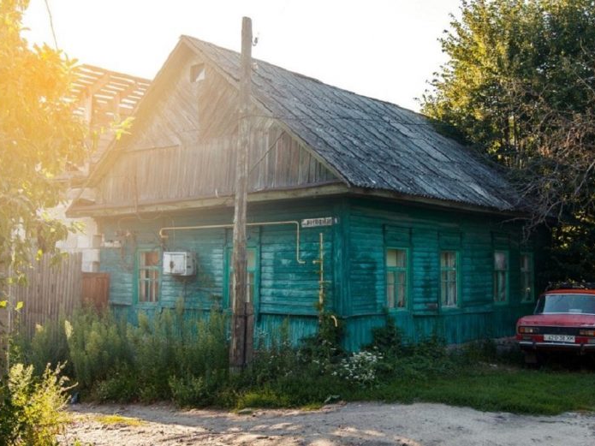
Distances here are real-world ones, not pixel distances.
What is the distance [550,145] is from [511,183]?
4.79 ft

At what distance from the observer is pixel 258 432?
8949 mm

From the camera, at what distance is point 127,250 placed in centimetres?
1773

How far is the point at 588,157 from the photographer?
16398 millimetres

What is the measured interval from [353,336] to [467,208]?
4264 mm

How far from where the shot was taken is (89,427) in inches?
382

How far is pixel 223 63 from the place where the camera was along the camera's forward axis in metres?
15.8

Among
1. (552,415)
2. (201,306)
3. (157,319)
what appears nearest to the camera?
(552,415)

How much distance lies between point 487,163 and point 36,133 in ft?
53.5

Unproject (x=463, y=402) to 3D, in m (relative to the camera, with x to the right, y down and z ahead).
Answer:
(2.41, 2.61, 10.23)

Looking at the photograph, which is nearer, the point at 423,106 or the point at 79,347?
the point at 79,347

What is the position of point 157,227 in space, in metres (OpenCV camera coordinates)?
(-3.37, 0.10, 17.07)

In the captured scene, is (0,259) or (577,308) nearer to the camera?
(0,259)

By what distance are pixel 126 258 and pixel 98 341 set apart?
17.9ft

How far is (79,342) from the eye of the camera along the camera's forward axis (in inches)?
503

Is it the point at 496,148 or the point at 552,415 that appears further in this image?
the point at 496,148

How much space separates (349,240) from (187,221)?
4.71 metres

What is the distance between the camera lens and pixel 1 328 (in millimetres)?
8226

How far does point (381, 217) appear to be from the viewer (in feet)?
46.8

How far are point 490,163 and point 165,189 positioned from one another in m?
9.66

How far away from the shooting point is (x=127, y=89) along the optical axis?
24811 millimetres

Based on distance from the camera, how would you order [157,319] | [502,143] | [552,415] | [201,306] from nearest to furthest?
[552,415] → [157,319] → [201,306] → [502,143]

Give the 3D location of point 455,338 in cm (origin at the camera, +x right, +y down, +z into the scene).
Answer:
(364, 265, 1616)
